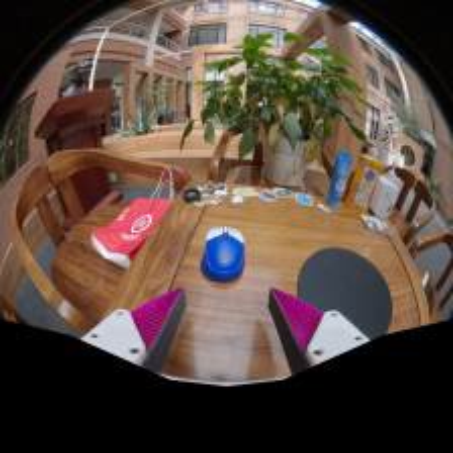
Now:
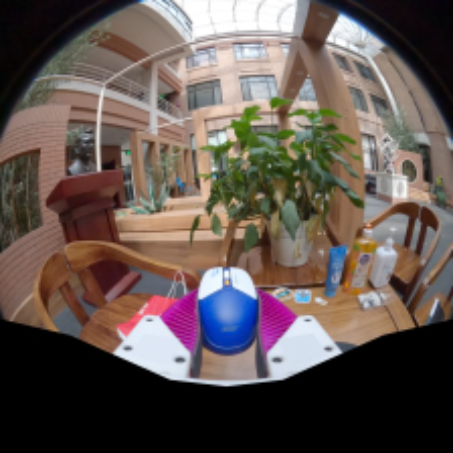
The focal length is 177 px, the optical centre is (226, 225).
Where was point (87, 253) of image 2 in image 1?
[70, 162]
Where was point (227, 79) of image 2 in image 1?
[235, 24]
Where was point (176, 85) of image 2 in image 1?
[180, 25]
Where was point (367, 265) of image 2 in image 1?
[371, 183]
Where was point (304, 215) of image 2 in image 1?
[303, 135]
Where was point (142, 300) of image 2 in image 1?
[122, 207]
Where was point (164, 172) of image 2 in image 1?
[155, 101]
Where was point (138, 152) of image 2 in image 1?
[130, 82]
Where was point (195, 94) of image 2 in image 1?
[197, 33]
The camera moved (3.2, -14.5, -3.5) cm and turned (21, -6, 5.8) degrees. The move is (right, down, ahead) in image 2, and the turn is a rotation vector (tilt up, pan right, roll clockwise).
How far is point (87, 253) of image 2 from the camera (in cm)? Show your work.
In image 1: (70, 162)
Lens distortion: too large to triangulate
Depth by eye ≈ 67.6 cm
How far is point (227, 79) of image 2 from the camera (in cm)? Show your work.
In image 1: (235, 24)
Lens distortion: too large to triangulate
Depth by eye ≈ 571.8 cm
